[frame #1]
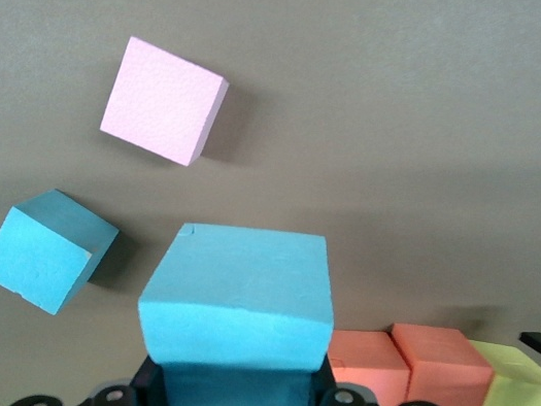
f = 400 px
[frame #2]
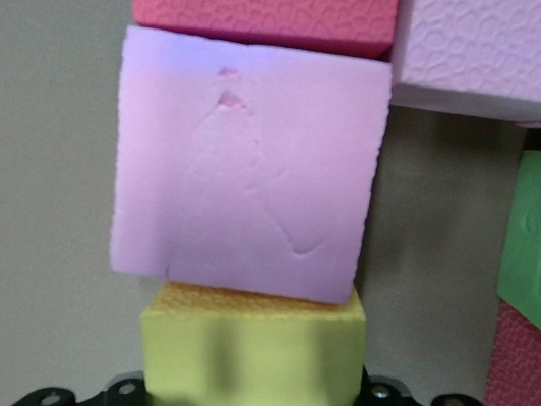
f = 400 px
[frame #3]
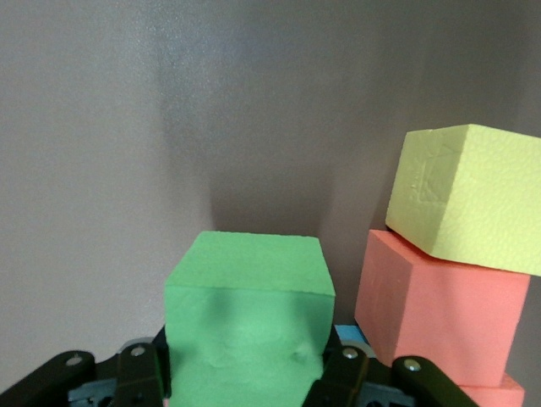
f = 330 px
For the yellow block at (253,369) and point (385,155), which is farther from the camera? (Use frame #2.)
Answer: point (385,155)
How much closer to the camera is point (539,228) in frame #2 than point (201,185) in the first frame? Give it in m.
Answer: 0.192 m
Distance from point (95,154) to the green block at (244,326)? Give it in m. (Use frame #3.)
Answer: roughly 0.134 m
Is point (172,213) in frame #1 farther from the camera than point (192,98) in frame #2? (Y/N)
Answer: Y
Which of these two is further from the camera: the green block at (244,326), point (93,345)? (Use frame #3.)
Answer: point (93,345)
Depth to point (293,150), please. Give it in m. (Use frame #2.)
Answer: roughly 0.095 m
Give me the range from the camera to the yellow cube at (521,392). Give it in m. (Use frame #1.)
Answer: roughly 0.312 m
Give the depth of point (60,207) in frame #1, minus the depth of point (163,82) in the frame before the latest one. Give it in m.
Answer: 0.207 m
